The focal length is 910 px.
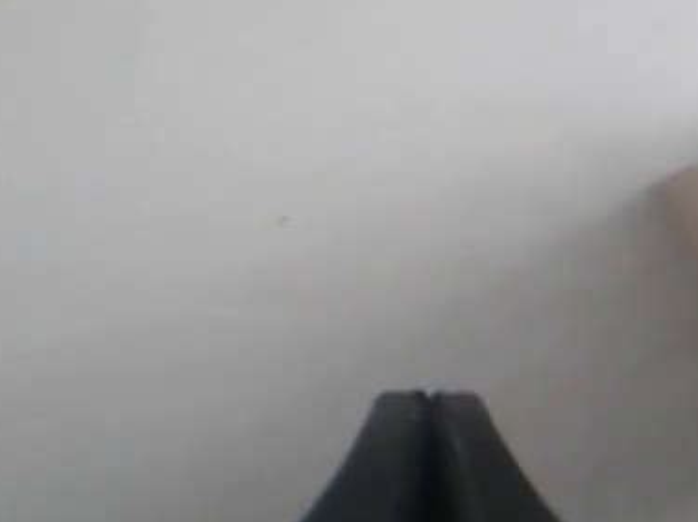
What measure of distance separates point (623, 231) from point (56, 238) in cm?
13.4

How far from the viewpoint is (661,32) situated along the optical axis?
0.242m

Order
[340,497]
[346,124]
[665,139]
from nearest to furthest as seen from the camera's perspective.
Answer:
[340,497], [346,124], [665,139]

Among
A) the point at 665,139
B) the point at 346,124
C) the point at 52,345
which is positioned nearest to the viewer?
the point at 52,345

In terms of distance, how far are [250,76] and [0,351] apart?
0.255 feet

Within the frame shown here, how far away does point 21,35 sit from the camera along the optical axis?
7.69 inches

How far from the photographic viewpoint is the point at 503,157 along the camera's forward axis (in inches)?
8.74

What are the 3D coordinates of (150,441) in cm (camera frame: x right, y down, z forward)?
(-3.9, 3.6, 18.7)

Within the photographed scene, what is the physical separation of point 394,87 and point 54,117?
0.249 ft

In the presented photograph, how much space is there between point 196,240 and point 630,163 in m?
0.114

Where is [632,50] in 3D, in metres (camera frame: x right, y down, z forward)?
(0.076, -0.057, 0.238)

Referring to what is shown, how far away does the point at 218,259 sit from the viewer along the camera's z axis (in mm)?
198

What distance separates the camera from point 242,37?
8.21 inches

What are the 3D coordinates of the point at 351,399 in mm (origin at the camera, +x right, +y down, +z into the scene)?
(1, 30, 200)

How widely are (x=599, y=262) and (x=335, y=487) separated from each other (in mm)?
149

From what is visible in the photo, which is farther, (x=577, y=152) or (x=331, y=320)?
(x=577, y=152)

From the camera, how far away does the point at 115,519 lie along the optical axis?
0.183 metres

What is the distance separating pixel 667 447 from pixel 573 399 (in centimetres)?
2.8

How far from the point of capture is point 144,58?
202mm

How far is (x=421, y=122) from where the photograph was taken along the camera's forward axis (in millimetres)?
217

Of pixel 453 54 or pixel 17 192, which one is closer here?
pixel 17 192

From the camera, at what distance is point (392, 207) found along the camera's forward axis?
0.694ft

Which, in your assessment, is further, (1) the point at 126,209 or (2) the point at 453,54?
(2) the point at 453,54
